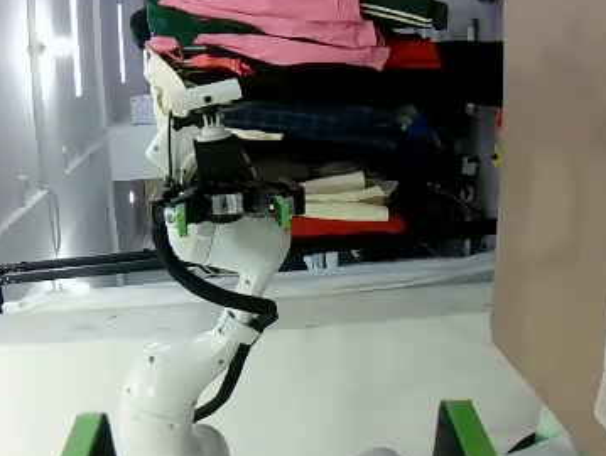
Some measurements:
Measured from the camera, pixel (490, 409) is 215 centimetres away.
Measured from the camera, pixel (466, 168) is 313 centimetres away.
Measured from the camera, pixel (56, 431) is 188 centimetres away.
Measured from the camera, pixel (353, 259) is 264 centimetres away.
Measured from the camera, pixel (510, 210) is 93 centimetres away.
